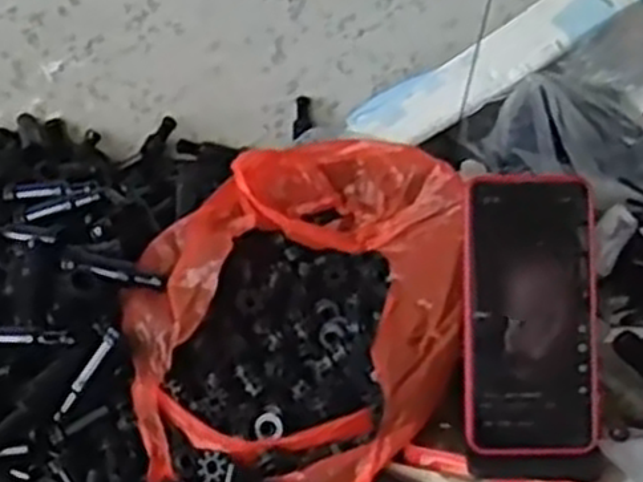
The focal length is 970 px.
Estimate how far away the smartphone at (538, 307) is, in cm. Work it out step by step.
Opposite edges: (532, 175), (532, 473)
True span across the line of sight ≈ 17.7 cm
Span in pixels = 473 − 175 = 298 px
Distance from the camera = focal length × true span ÷ span in pixels = 970 × 17.7 ÷ 298 = 57.6 cm
